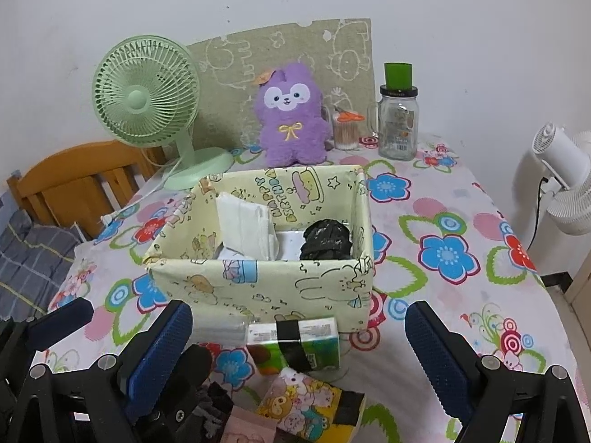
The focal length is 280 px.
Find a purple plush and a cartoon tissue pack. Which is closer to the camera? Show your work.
Purple plush: at (294, 116), depth ≈ 50.2 cm
Cartoon tissue pack: at (308, 409), depth ≈ 17.7 cm
Comparison: 17.7 < 50.2
Answer: cartoon tissue pack
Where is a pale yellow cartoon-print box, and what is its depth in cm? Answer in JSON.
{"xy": [254, 282], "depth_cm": 20.9}
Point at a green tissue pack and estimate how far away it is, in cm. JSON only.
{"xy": [300, 343], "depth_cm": 19.9}
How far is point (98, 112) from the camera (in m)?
0.396
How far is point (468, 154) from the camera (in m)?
0.620
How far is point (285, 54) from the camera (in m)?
0.527
